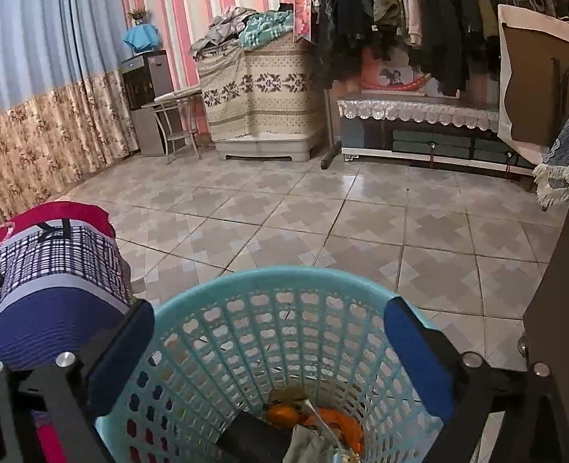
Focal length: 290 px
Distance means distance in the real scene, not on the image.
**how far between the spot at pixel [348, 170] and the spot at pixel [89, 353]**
roughly 68.0 inches

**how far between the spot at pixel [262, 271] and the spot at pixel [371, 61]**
roughly 76.3 inches

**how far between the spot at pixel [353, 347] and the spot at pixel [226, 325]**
roughly 5.0 inches

